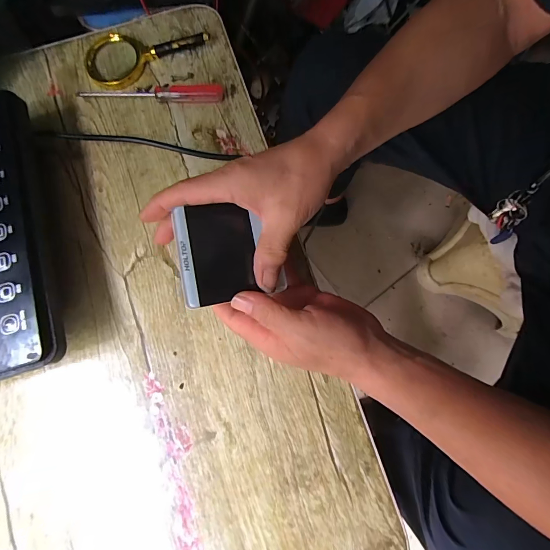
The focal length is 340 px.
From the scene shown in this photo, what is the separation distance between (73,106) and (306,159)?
1.058 ft

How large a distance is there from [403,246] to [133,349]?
0.701 m

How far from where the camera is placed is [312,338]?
0.249 metres

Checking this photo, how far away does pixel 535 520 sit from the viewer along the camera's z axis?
0.253 m

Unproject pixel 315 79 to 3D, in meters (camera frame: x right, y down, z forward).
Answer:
(0.104, -0.503, 0.820)

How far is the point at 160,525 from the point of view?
1.107 feet

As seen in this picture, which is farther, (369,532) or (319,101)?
(319,101)

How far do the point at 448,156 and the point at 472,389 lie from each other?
0.914 feet

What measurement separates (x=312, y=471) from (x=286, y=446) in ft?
0.107

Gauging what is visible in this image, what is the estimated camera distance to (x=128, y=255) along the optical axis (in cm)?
36.5

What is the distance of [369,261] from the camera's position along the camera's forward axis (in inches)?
33.26

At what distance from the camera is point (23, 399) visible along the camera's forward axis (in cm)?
34.9

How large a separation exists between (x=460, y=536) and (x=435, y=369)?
0.490 feet

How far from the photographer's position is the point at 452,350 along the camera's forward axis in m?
0.797

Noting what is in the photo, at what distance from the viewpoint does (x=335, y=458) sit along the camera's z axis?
0.338 meters

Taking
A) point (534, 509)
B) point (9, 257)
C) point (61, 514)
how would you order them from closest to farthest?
point (534, 509), point (9, 257), point (61, 514)

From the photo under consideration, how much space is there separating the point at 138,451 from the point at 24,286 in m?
0.188

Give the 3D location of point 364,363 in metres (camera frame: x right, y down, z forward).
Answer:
(0.069, 0.067, 0.262)

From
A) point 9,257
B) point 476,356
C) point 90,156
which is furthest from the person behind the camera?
point 476,356

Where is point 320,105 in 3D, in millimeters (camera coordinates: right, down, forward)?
(119, -439, 828)

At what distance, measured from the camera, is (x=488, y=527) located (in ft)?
0.971

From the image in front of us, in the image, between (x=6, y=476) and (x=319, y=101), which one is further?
(x=319, y=101)
